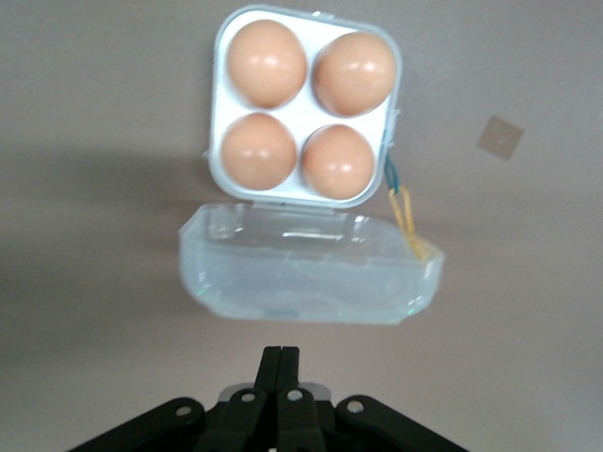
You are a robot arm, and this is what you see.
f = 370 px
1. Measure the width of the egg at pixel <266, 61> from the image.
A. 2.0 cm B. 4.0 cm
B
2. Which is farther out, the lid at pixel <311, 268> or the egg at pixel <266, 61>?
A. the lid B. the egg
B
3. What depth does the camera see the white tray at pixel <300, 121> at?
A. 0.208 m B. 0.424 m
A
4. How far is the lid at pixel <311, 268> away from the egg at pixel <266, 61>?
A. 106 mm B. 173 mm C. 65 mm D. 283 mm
A
